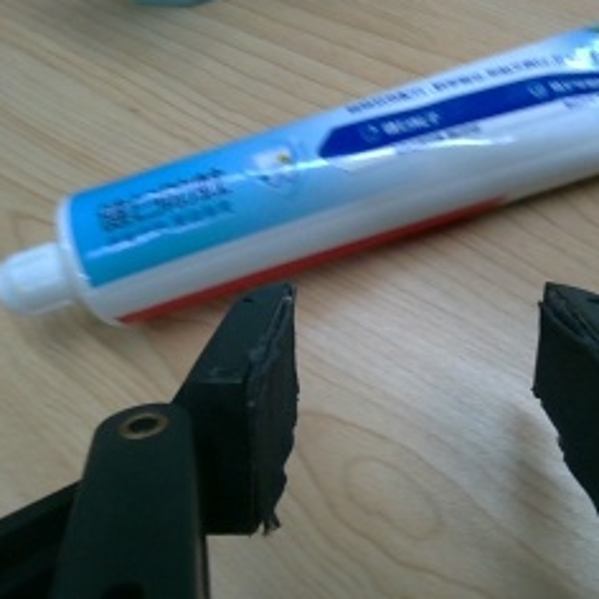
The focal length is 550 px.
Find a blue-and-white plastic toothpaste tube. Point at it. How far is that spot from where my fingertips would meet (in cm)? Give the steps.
Where the fingertips would meet: at (413, 326), depth ≈ 11.2 cm
Blue-and-white plastic toothpaste tube: at (366, 168), depth ≈ 13.9 cm
Forward = object depth − fingertip depth = 13.9 − 11.2 = 2.7 cm
Right of the fingertips ≈ -1.0 cm
Down from the fingertips ≈ -3.8 cm
Straight-line distance = √(forward² + right² + down²) = √(2.7² + (-1.0)² + (-3.8)²) = 4.8 cm
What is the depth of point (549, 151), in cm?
14.5
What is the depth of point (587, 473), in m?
0.083
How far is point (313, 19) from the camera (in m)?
0.217
